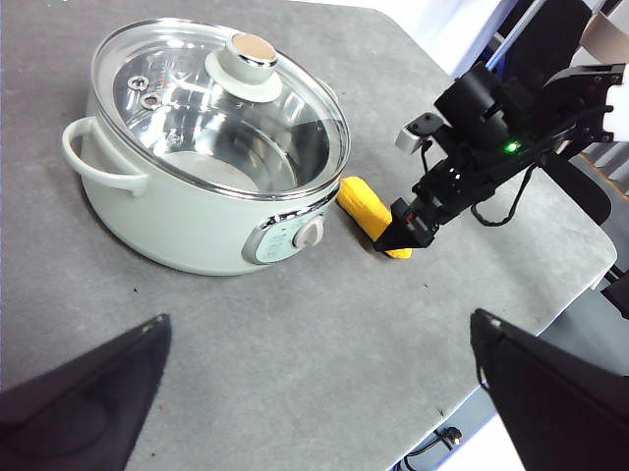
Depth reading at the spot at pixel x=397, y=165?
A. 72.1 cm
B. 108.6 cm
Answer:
A
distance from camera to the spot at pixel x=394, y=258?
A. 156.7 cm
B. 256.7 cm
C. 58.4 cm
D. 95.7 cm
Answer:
C
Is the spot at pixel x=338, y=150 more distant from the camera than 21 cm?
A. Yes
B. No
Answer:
A
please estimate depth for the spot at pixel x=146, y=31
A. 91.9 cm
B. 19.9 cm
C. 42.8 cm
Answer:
C
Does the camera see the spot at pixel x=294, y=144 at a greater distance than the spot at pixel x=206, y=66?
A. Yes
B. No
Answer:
A
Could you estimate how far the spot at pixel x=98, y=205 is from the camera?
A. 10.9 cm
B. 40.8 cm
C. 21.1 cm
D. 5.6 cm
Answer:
B
